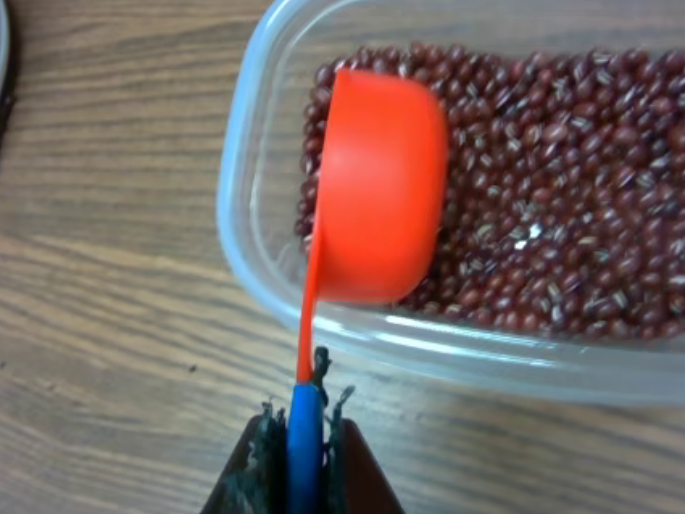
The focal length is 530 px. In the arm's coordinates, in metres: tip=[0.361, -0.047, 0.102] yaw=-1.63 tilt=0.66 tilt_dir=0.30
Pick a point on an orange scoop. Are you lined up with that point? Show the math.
Orange scoop: pixel (382, 161)
Spot straight below the gripper: (397, 396)
Offset right in the picture ≈ 0.010 m, ignoring height (the point only appears left of the landing spot because of the viewpoint)
Offset up in the picture ≈ 0.060 m
Picture right, in the arm's axes = (cos(yaw), sin(yaw)) = (cos(-1.63), sin(-1.63)) = (-0.059, -0.998)
Picture up, in the arm's axes = (-sin(yaw), cos(yaw)) = (0.998, -0.059)
Move = offset right * picture right + offset up * picture up = 0.010 * (-0.059, -0.998) + 0.060 * (0.998, -0.059) = (0.059, -0.014) m
Target = tip + move = (0.361, -0.047) + (0.059, -0.014) = (0.420, -0.061) m
Distance to move = sqrt(0.059^2 + (-0.014)^2) = 0.061 m
Lined up (within 0.02 m)? 0.061 >= 0.02, so no
